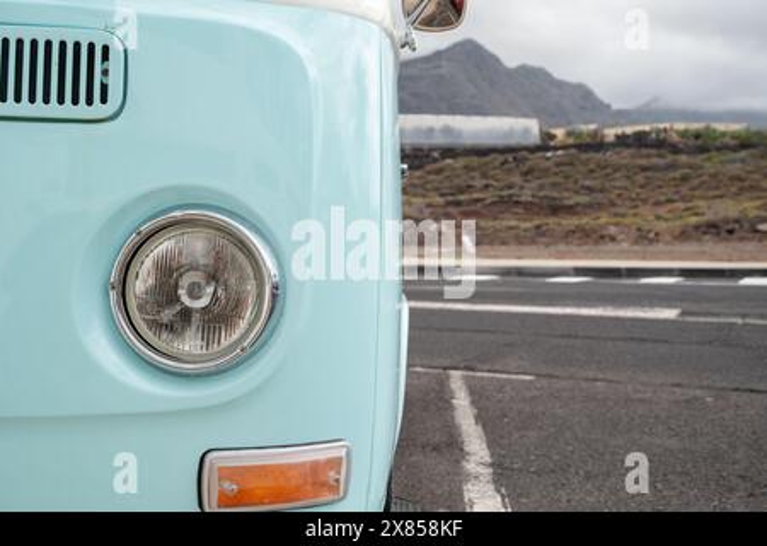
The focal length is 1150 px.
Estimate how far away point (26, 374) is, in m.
1.227
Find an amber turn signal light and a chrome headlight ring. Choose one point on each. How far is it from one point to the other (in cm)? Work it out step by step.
Amber turn signal light: at (275, 478), depth ≈ 128.2 cm
Chrome headlight ring: at (193, 290), depth ≈ 127.3 cm
Gap in the image plane ≈ 22.7 cm
Depth gap = 128.2 − 127.3 = 0.9 cm
Straight-line distance = √(gap in the image plane² + depth gap²) = √(22.7² + 0.9²) = 22.7 cm
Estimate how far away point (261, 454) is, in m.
1.276
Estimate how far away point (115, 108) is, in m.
1.235
